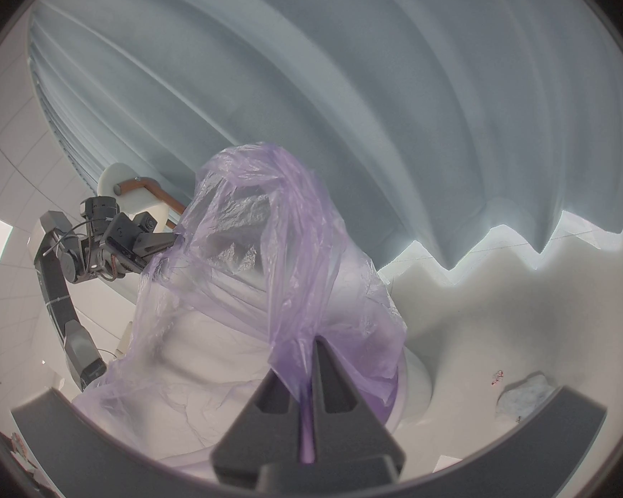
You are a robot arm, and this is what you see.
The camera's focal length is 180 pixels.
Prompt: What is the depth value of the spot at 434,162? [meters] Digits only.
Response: 0.240

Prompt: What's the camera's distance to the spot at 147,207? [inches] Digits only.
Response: 15.3

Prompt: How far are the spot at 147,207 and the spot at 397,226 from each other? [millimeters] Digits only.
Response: 671

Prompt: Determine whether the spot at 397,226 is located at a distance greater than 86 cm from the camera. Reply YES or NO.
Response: NO

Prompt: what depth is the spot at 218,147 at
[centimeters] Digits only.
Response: 40.3

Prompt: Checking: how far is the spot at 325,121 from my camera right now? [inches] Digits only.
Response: 12.2

